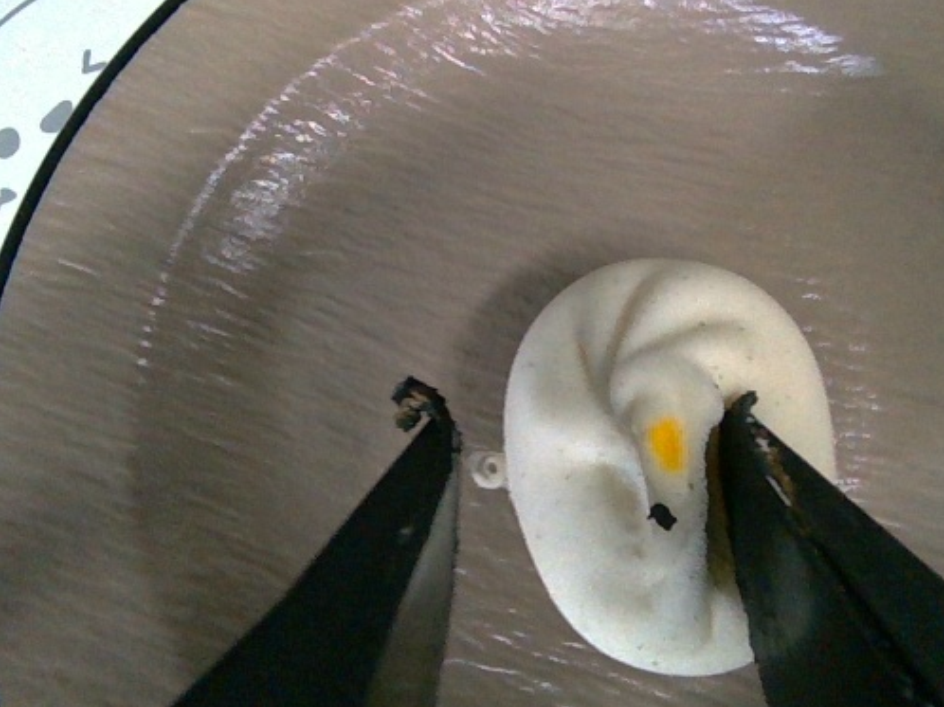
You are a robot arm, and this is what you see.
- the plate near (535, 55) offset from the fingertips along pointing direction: 8.3 cm.
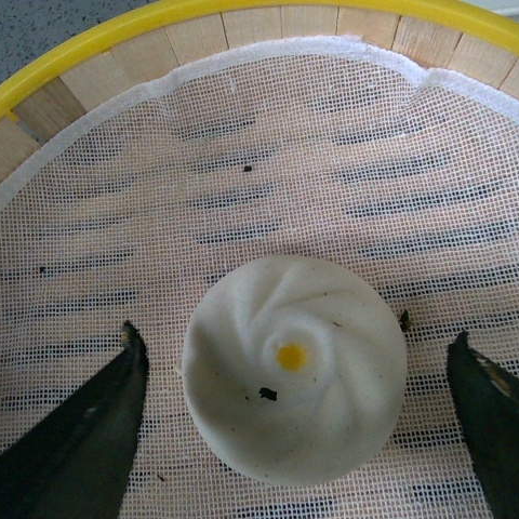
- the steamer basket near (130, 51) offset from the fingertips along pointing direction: 6.7 cm.
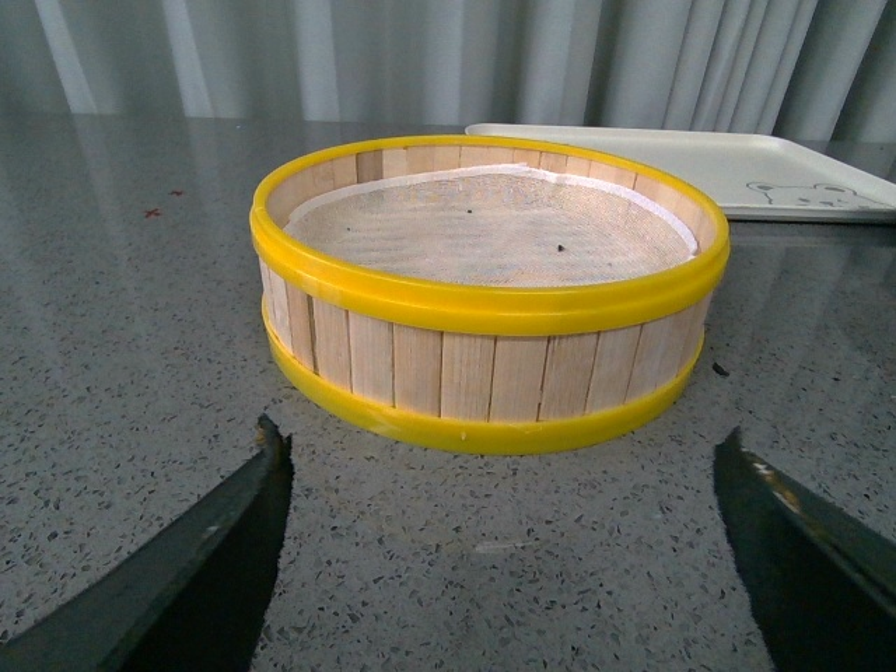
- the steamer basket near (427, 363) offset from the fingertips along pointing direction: 8.6 cm.
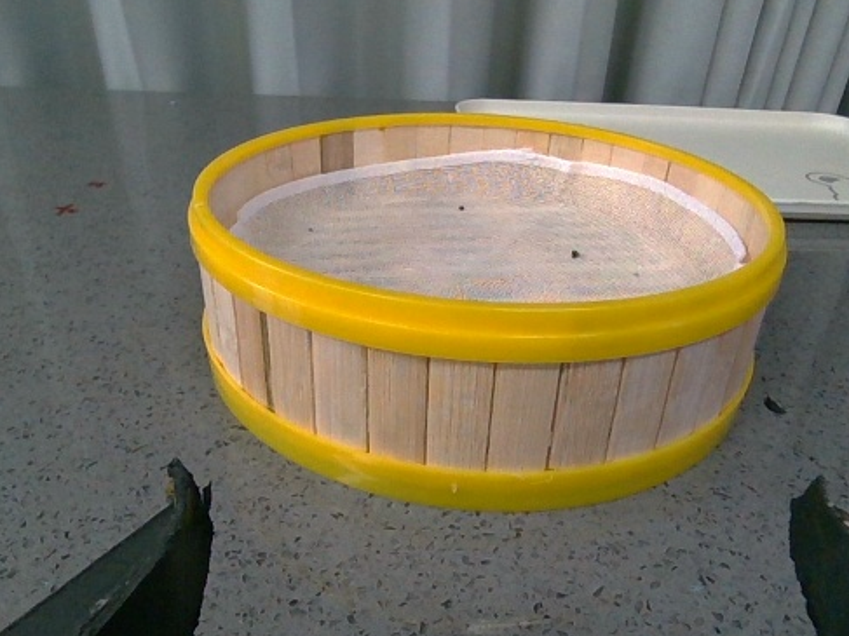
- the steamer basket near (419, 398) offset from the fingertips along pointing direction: 8.5 cm.
